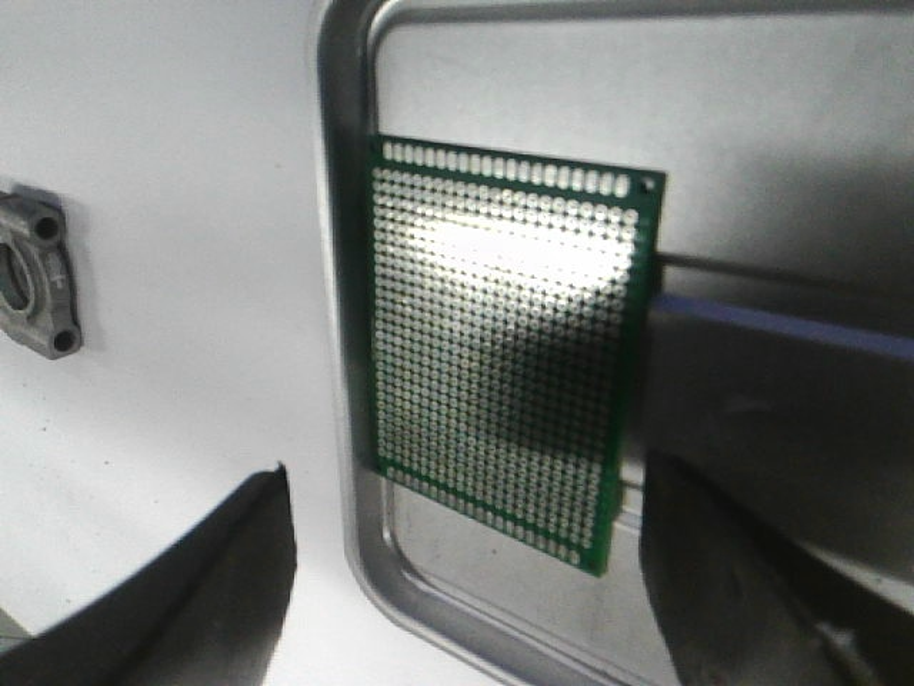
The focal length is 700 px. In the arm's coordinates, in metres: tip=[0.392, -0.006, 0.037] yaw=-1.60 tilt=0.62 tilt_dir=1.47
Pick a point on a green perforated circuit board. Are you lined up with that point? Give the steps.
Green perforated circuit board: at (511, 257)
Where the gripper would land if lowered vertically: (551, 452)
Offset right in the picture ~ -0.007 m
Offset up in the picture ~ 0.039 m
Picture right, in the arm's axes = (cos(yaw), sin(yaw)) = (cos(-1.60), sin(-1.60)) = (-0.029, -1.000)
Picture up, in the arm's axes = (-sin(yaw), cos(yaw)) = (1.000, -0.029)
Move = offset right * picture right + offset up * picture up = -0.007 * (-0.029, -1.000) + 0.039 * (1.000, -0.029) = (0.039, 0.006) m
Goal = tip + move = (0.392, -0.006) + (0.039, 0.006) = (0.431, 0.000) m
Length of the move = sqrt(0.039**2 + 0.006**2) = 0.039 m
Lined up (within 0.02 m)? 0.039 >= 0.02, so no
